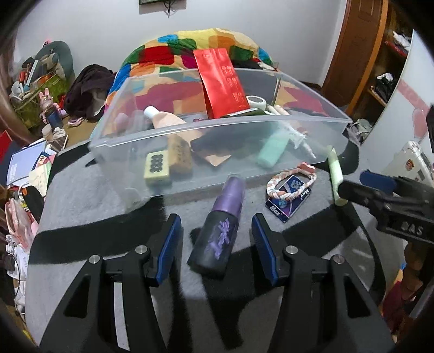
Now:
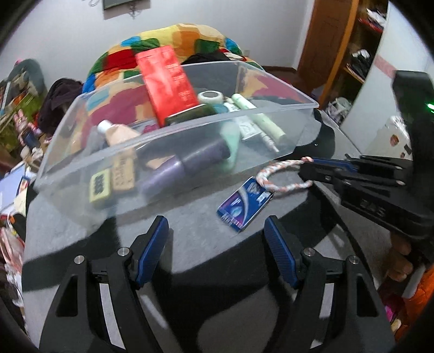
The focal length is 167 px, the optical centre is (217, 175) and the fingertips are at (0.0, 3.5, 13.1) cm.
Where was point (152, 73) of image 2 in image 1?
[207, 71]
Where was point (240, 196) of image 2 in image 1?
[286, 190]
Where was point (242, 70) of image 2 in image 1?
[279, 81]
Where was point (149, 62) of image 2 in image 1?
[206, 60]
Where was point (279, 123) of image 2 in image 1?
[317, 133]
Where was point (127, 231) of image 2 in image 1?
[175, 211]
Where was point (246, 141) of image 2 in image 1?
[290, 144]
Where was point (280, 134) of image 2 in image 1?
[316, 142]
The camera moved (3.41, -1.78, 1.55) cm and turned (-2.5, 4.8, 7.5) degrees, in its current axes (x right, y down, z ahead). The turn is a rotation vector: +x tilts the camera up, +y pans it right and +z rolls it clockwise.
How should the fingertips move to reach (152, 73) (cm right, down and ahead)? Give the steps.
Match in image 1: (207, 71)
Lens distortion: too large to triangulate
Estimated depth ≈ 17.4 cm
Right of the camera ≈ -8.4 cm
Down from the camera ≈ -13.1 cm
Offset = (right, down, depth) - fingertips = (-8.4, -13.1, 17.4) - (0.0, 3.5, 13.1) = (-8.4, -16.6, 4.3) cm
If I closed now, would that point be between the fingertips? no
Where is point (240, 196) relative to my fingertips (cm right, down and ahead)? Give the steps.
Match in image 1: (286, 190)
Lens distortion: too large to triangulate
Estimated depth ≈ 14.4 cm
Right of the camera = (x - centre x) * depth / focal length = (240 - 217) * 14.4 / 167 = 2.0 cm
Down from the camera = (y - centre y) * depth / focal length = (196 - 175) * 14.4 / 167 = 1.8 cm
Offset = (right, down, depth) - fingertips = (2.0, 1.8, 14.4) - (0.0, 3.5, 13.1) = (2.0, -1.7, 1.3) cm
If I closed now, would that point be between the fingertips? no
